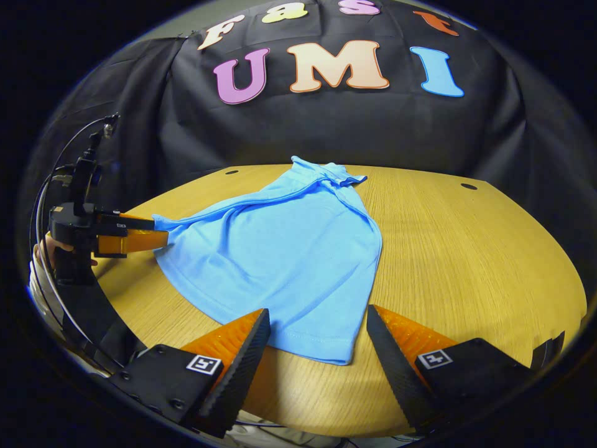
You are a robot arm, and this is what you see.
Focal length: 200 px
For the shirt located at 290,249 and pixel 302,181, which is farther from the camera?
pixel 302,181

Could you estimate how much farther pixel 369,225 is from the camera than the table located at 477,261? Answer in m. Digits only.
0.113

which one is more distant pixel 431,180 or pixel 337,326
pixel 431,180

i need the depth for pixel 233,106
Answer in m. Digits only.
0.685

